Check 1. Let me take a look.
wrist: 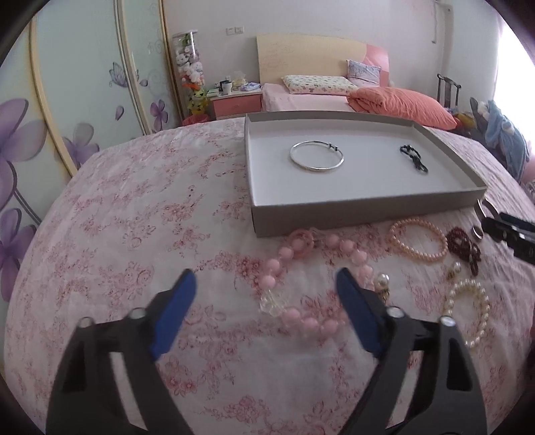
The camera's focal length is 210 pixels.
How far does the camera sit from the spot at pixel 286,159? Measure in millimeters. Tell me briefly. The camera is 246 mm from the spot at pixel 286,159.
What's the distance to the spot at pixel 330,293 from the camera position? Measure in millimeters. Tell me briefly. Roughly 134 mm.
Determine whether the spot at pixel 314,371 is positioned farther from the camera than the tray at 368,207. No
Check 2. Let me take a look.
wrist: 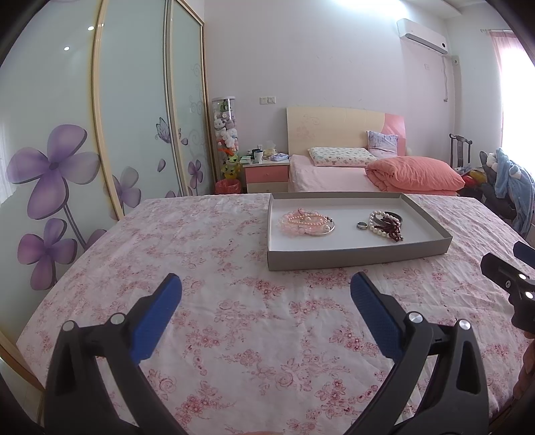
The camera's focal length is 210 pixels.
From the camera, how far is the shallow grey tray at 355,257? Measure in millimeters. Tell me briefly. Somewhere near 265 mm.
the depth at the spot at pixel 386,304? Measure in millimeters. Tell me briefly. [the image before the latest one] Around 122 mm.
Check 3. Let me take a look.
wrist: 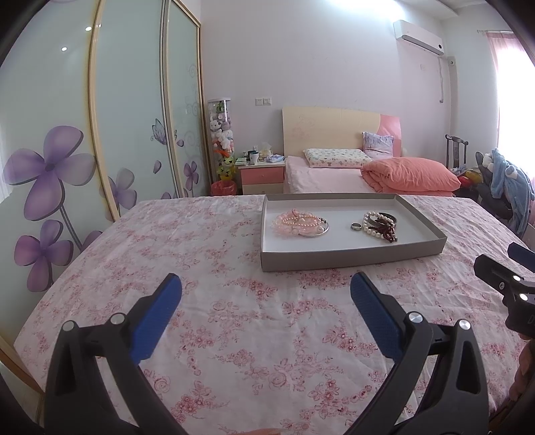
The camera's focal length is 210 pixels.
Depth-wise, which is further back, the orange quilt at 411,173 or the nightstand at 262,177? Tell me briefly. The nightstand, I'd say.
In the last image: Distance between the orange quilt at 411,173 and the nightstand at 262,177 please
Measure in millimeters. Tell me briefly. My estimate is 1406 mm.
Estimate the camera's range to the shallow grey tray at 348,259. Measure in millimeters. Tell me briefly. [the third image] 269 mm.
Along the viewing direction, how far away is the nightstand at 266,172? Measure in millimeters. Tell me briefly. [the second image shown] I'd say 2055 mm.
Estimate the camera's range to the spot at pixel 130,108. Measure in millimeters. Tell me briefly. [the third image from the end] It's 1009 mm away.
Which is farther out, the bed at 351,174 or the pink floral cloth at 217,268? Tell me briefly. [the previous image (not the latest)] The bed, it's more distant.
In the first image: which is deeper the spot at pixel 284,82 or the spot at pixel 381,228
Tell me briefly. The spot at pixel 284,82.
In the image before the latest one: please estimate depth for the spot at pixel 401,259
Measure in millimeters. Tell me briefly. About 267 mm.
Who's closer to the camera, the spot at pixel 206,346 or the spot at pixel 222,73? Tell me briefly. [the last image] The closer one is the spot at pixel 206,346.
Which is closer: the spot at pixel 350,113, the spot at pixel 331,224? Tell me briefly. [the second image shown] Looks like the spot at pixel 331,224.
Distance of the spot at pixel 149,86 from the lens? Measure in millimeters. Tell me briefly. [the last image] 1019 mm.
